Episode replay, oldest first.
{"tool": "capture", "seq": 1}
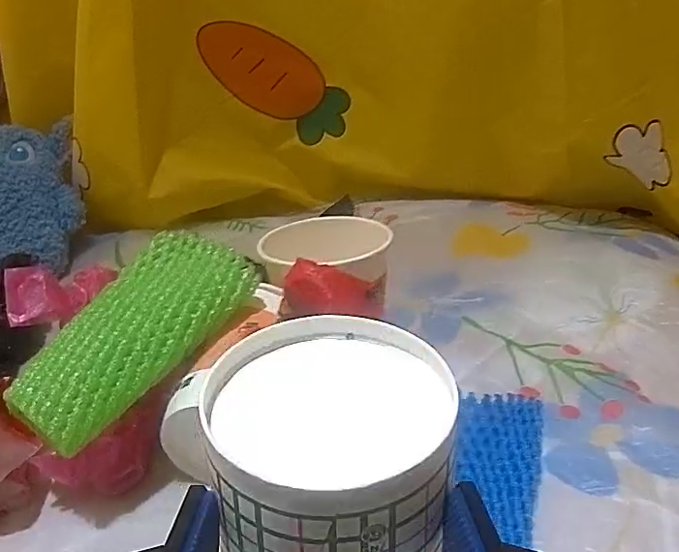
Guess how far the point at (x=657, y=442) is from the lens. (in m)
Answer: 0.257
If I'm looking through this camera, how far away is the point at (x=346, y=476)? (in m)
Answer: 0.096
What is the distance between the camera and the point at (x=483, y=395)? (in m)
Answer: 0.294
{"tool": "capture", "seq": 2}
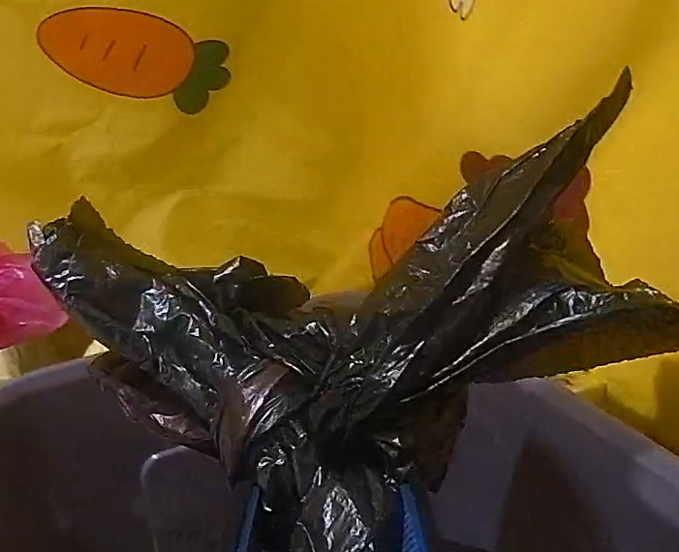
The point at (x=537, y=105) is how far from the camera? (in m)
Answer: 0.316
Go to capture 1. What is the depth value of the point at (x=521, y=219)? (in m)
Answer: 0.490
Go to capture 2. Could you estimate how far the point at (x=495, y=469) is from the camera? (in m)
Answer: 0.261
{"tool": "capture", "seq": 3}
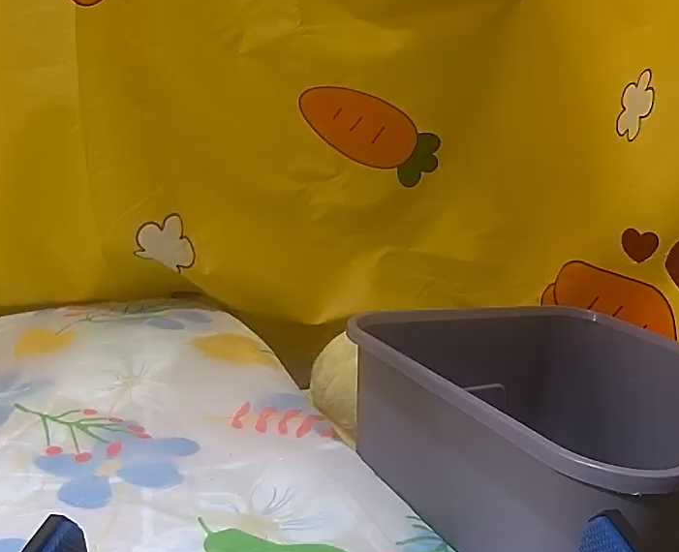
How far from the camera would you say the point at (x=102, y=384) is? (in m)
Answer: 0.438
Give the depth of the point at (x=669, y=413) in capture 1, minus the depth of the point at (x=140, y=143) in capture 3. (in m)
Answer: -0.249
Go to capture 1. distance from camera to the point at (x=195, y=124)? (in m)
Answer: 0.560
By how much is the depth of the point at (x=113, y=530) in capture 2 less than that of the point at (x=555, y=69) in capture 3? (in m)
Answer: 0.326
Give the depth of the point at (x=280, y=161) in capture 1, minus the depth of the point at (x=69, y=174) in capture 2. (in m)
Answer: 0.118
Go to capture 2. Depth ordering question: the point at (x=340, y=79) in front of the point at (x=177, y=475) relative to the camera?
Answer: nope
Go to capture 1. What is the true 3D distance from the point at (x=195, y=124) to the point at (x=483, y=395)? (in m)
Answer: 0.400
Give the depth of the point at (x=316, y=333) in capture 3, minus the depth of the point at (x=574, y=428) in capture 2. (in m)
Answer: 0.449
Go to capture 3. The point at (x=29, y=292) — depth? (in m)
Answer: 0.566
